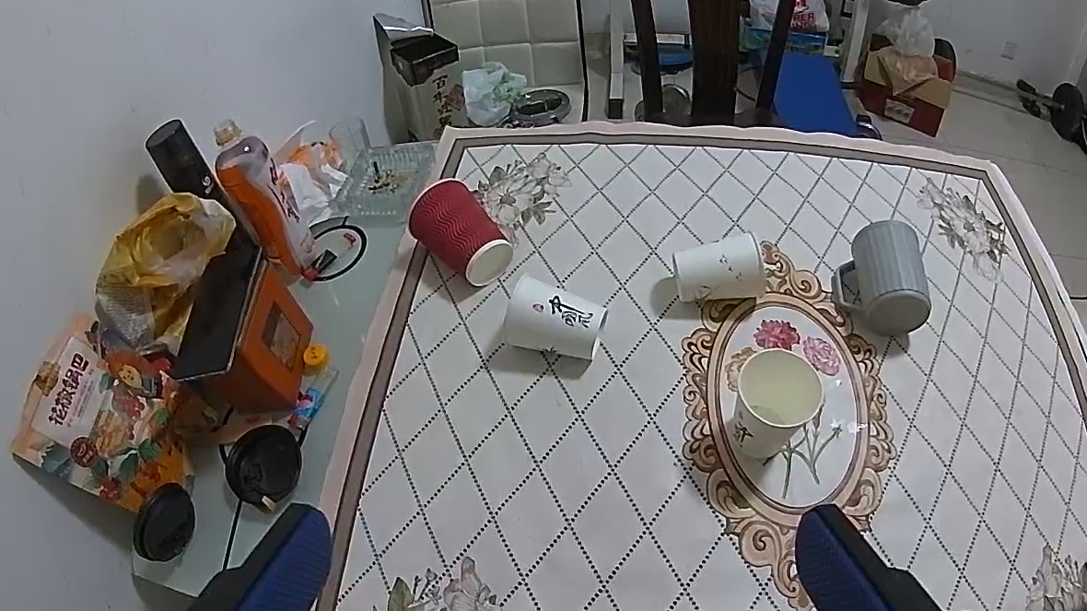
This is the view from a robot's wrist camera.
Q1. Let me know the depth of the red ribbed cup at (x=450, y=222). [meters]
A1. about 0.60 m

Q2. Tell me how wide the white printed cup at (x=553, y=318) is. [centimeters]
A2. about 6 cm

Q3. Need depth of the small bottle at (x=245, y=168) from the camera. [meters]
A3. about 0.54 m

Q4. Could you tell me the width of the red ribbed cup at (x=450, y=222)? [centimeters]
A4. about 7 cm

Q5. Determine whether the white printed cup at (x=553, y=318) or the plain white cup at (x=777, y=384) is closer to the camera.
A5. the plain white cup

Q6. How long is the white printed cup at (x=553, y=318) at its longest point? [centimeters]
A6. about 9 cm

